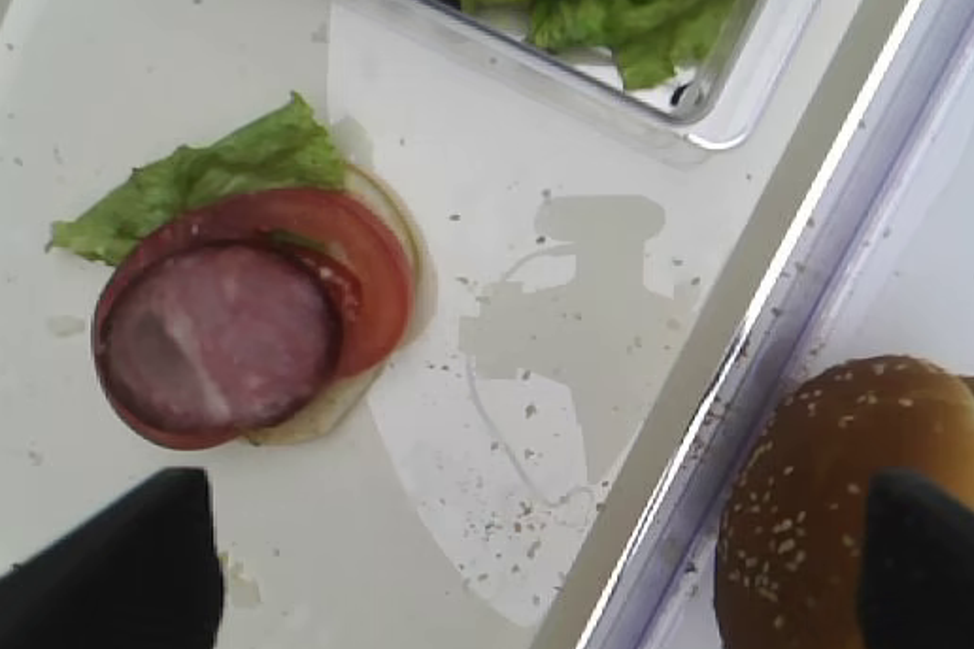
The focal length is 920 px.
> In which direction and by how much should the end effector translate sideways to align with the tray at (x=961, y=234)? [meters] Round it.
right: 0.13 m
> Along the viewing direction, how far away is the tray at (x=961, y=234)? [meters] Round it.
approx. 0.27 m
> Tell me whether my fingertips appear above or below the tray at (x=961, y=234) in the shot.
below
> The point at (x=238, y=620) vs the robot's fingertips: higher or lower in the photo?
lower
